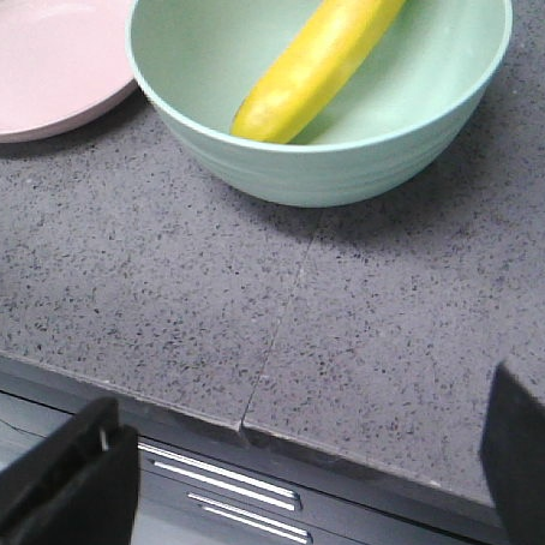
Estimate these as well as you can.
Estimate the straight-line distance from the gripper tips to the banana. (in inches) Number only.
10.6
Shift the hand to face the bare pink plate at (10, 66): how much over and up or down (inches)?
8.3 to the left and 2.4 up
Would a 26 in advance of the TCP along its approach vector fall short of the bare pink plate? True or false?
false
